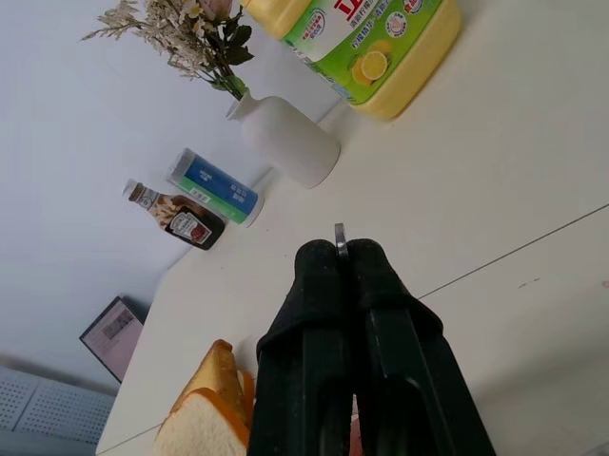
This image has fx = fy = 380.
Input: From where this photo was taken, how far away is the spot at <345, 145> (cm)? No need to be exact.
Output: 47
Input: From where this photo was taken, how far away is the spot at <534, 181> (cm)? No need to be exact.
Output: 24
Input: From where this photo was taken, how far away is the spot at <325, 255> (cm)? No need to be exact.
Output: 9
